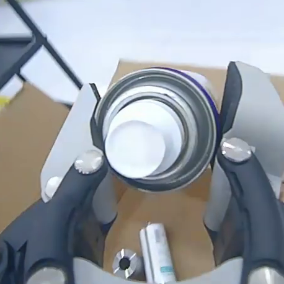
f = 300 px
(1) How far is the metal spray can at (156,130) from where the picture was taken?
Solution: 90 mm.
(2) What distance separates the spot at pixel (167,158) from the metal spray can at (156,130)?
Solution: 9 mm.
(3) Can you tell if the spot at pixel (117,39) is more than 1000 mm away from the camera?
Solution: Yes.
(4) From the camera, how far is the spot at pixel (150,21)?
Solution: 2083 mm.
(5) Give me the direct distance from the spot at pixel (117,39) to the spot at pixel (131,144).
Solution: 2161 mm.
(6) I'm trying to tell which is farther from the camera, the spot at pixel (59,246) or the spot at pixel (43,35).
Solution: The spot at pixel (43,35).
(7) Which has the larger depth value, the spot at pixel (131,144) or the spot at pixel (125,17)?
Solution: The spot at pixel (125,17).
